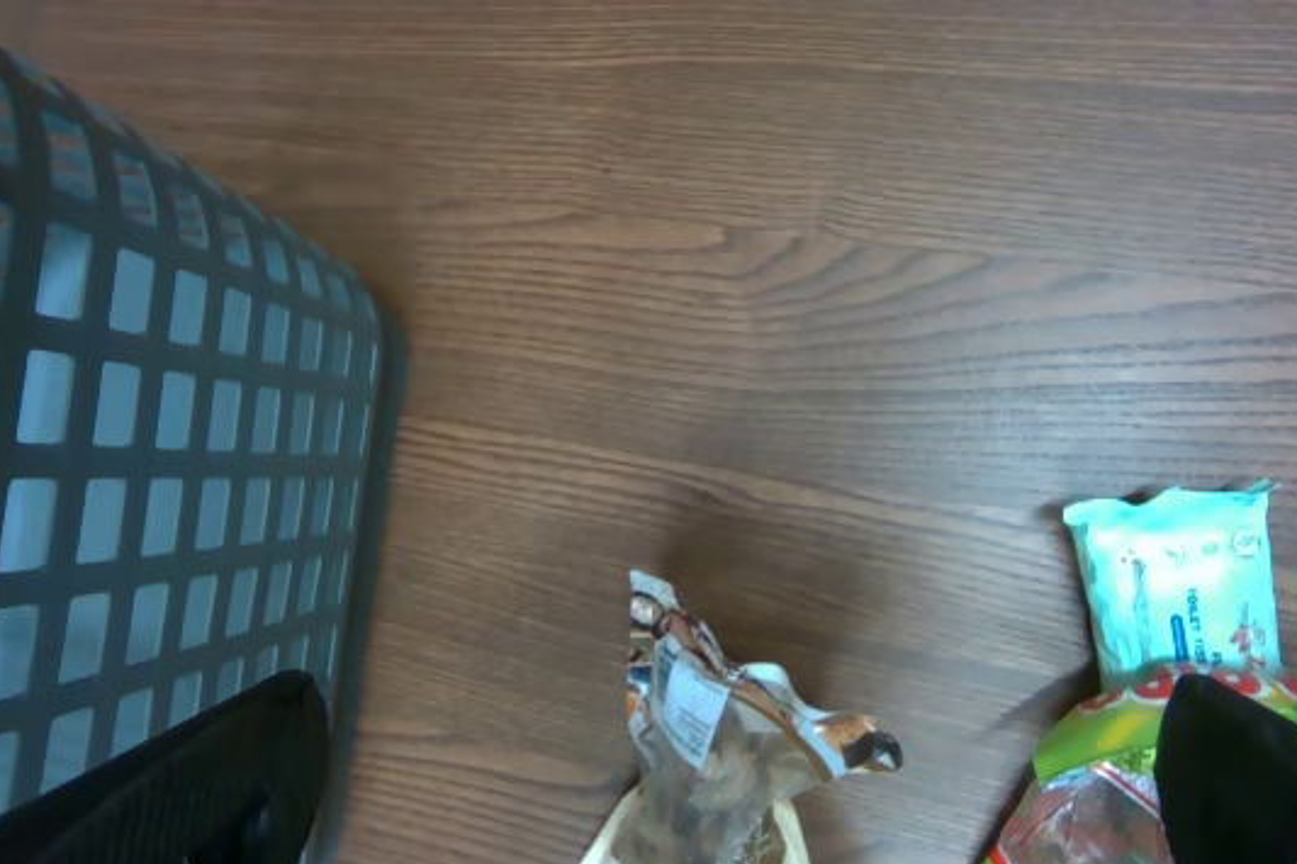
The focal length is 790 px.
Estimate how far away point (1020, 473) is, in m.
0.37
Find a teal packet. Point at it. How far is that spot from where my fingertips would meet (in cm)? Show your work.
Where the fingertips would meet: pixel (723, 720), depth ≈ 9.5 cm
Teal packet: pixel (1174, 548), depth ≈ 32.4 cm
Forward = object depth − fingertip depth = 32.4 − 9.5 = 22.9 cm
Right of the fingertips ≈ 18.4 cm
Down from the fingertips ≈ 1.1 cm
Straight-line distance = √(forward² + right² + down²) = √(22.9² + 18.4² + 1.1²) = 29.4 cm
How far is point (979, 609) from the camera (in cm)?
37.0
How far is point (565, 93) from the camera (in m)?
0.42
